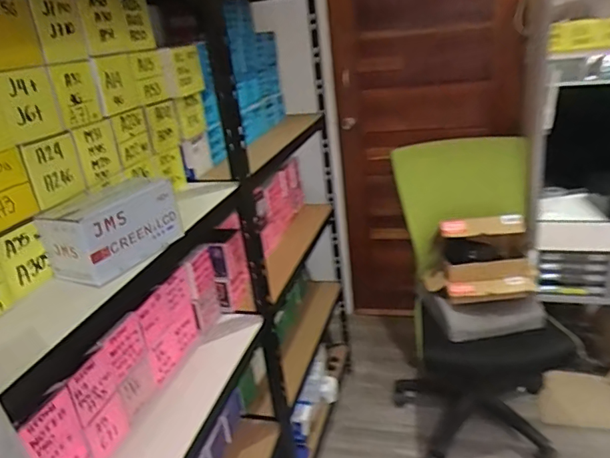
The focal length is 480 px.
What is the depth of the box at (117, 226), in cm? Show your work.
Edge pixels: (46, 256), (178, 205)
True size ≈ 21.5 cm
Size in pixels = √((178 - 46)² + (256 - 205)²) = 142 px
Depth = focal length · true size / size in pixels = 480 · 21.5 / 142 = 72.7 cm
